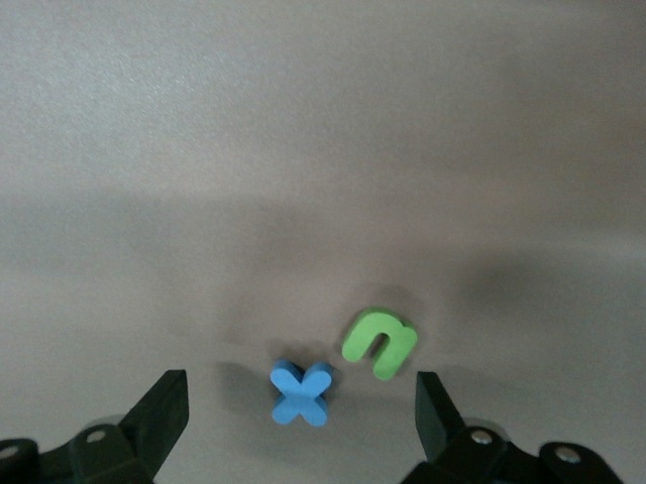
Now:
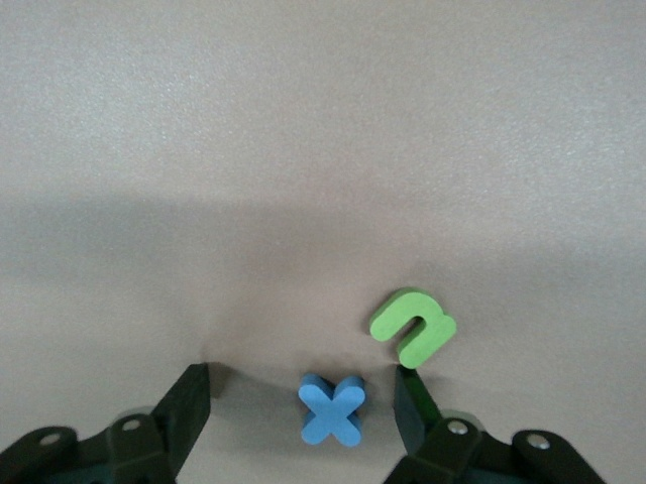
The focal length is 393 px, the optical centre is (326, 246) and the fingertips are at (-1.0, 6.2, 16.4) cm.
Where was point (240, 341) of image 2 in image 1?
[218, 328]
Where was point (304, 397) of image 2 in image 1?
[275, 381]
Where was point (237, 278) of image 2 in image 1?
[216, 270]
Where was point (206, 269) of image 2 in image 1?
[187, 261]
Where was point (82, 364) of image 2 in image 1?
[67, 347]
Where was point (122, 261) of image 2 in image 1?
[108, 251]
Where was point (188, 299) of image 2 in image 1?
[170, 288]
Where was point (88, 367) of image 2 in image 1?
[73, 350]
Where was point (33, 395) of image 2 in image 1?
[20, 376]
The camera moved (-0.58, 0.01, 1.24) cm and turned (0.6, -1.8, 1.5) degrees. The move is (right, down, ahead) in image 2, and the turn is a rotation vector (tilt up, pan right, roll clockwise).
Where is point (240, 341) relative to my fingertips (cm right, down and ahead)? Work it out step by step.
In image 1: (218, 328)
Lens distortion: small
With the camera's turn undone = (218, 328) rotated by (-0.6, 1.8, -1.5) degrees = (233, 334)
Disparity in x = 233 − 240 = -7 px, too small to triangulate
Estimated depth ≈ 14.9 cm
Right of the camera = (x − centre x) × depth / focal length = (240 − 326) × 14.9 / 393 = -3.3 cm
Down from the camera = (y − centre y) × depth / focal length = (341 − 246) × 14.9 / 393 = 3.6 cm
Offset = (right, down, depth) − fingertips = (-3.3, 3.6, 14.9) − (-1.0, 6.2, 16.4) = (-2.3, -2.6, -1.5) cm
Between the fingers? no
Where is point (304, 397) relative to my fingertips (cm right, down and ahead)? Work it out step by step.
In image 1: (275, 381)
Lens distortion: small
With the camera's turn undone = (275, 381) rotated by (-0.6, 1.8, -1.5) degrees = (291, 386)
Disparity in x = 291 − 304 = -13 px
Pixels from centre = 291 − 326 = -35 px
Depth = (focal length × move right − pixels from centre × move ahead) / disparity = (393 × (-0.58) − (-35) × 1.24) / (-13) = (-227.94 − (-43.4)) / (-13) = -184.54 / (-13) = 14.2 cm
Right of the camera = (x − centre x) × depth / focal length = (304 − 326) × 14.2 / 393 = -0.8 cm
Down from the camera = (y − centre y) × depth / focal length = (397 − 246) × 14.2 / 393 = 5.5 cm
Offset = (right, down, depth) − fingertips = (-0.8, 5.5, 14.2) − (-1.0, 6.2, 16.4) = (0.2, -0.7, -2.2) cm
Between the fingers? yes
